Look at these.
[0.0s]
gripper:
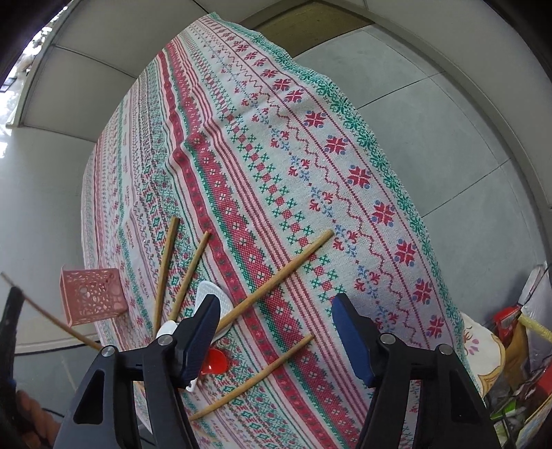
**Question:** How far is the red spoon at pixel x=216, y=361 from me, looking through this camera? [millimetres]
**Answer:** about 174 millimeters

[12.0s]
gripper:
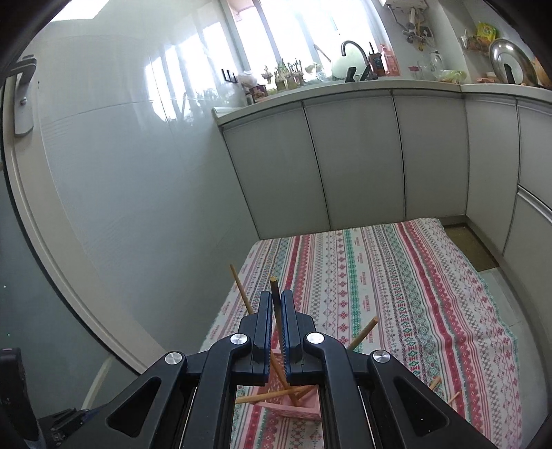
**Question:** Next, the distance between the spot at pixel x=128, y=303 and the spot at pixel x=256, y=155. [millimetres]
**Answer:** about 822 millimeters

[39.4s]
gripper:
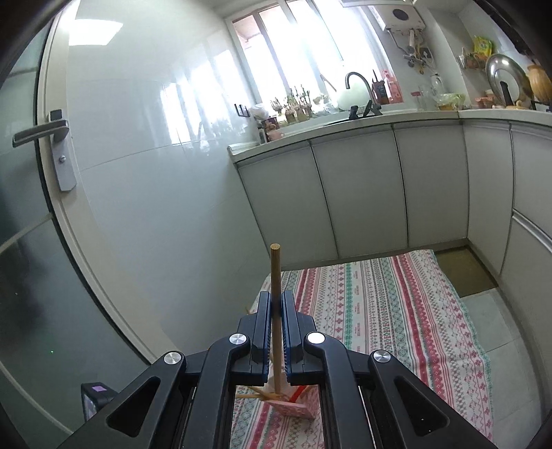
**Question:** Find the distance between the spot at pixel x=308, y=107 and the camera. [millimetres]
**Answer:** about 1330 millimeters

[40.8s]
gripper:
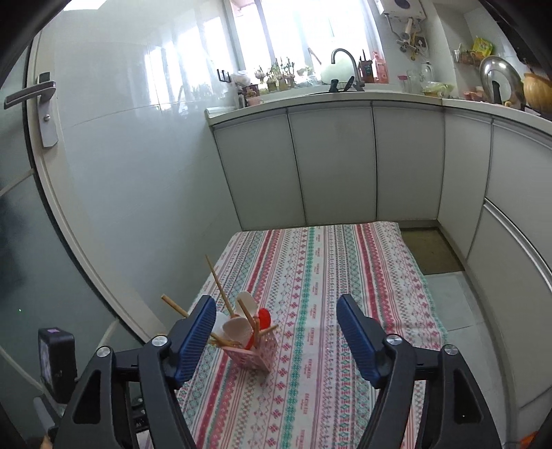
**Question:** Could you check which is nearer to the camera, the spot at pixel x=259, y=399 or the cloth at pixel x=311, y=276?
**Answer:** the spot at pixel x=259, y=399

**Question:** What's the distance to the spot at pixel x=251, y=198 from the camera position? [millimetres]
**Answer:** about 1188 millimeters

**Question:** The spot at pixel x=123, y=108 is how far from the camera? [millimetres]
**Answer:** about 443 millimeters

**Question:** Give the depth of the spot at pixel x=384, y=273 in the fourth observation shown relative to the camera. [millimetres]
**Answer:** about 503 millimeters

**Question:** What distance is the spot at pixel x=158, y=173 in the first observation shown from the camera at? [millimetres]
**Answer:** about 209 millimeters

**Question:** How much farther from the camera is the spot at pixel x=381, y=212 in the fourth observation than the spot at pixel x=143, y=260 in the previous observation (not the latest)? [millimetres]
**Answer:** 566 millimeters

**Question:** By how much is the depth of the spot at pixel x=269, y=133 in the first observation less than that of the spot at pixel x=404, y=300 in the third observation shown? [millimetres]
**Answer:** 315 millimeters

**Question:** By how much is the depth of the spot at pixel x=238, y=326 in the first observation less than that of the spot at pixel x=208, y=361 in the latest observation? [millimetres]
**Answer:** 220 millimeters

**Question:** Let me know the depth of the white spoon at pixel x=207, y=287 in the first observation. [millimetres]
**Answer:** about 176 millimeters

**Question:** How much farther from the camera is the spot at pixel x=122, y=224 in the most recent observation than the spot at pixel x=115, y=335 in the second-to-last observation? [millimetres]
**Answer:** 206 millimeters

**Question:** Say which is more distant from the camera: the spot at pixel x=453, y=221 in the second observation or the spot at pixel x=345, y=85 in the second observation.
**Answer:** the spot at pixel x=453, y=221 in the second observation

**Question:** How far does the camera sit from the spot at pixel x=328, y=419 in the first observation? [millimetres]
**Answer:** about 133 millimeters

